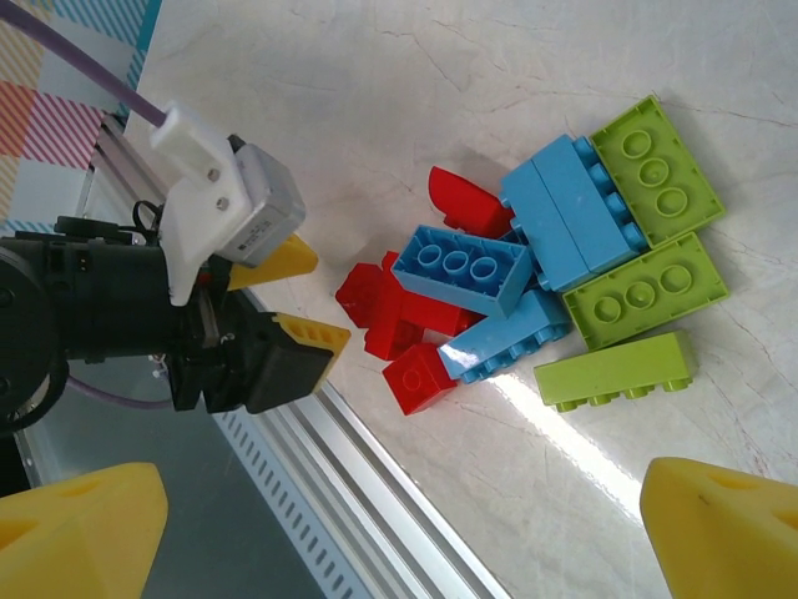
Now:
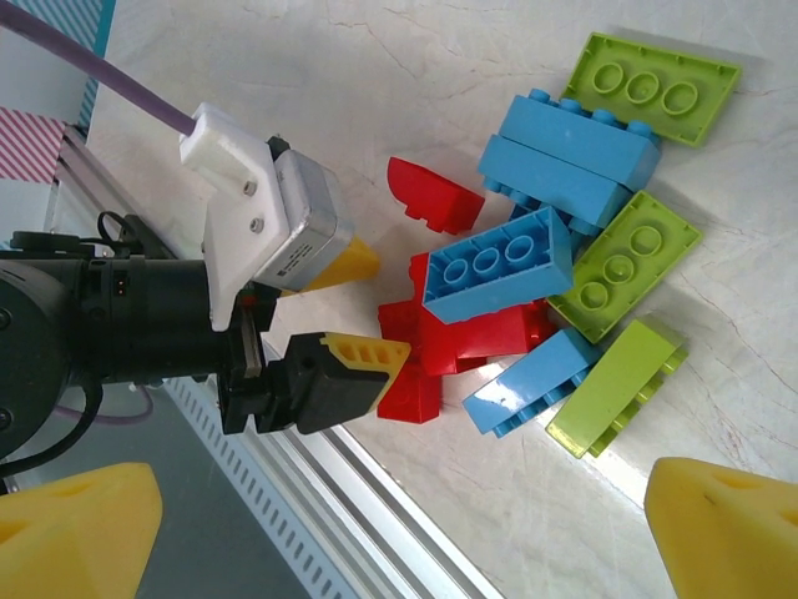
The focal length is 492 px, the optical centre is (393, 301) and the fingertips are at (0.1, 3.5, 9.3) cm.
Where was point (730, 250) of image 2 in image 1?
[767, 278]
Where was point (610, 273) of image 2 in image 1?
[630, 296]
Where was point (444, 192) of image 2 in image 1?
[484, 205]
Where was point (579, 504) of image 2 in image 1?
[598, 517]
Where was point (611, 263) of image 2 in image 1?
[634, 288]
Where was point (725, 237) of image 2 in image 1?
[763, 266]
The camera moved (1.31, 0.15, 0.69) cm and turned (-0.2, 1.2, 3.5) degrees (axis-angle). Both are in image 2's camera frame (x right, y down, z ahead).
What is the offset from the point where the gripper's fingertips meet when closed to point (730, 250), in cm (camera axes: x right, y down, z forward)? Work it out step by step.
Same point in image 1: (767, 278)
Lens distortion: small, but the parallax is too slight for a reliable depth
Depth ≈ 20.1 cm
Right of the camera ≈ 14.0 cm
Down from the camera ≈ -2.1 cm
From the fingertips = (right, down, depth) - fingertips = (14.0, -2.1, 20.1) - (0.1, 3.5, 9.3) = (13.9, -5.6, 10.8) cm
Is that point where the fingertips would close? no
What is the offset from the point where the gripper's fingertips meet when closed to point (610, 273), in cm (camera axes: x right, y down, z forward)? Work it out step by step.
Same point in image 1: (630, 296)
Lens distortion: too large to triangulate
Depth ≈ 22.0 cm
Right of the camera = (x - centre x) × depth / focal length = (610 - 393) × 22.0 / 492 = 9.7 cm
Down from the camera = (y - centre y) × depth / focal length = (273 - 301) × 22.0 / 492 = -1.3 cm
From the fingertips = (right, down, depth) - fingertips = (9.7, -1.3, 22.0) - (0.1, 3.5, 9.3) = (9.6, -4.8, 12.7) cm
Is that point where the fingertips would close? no
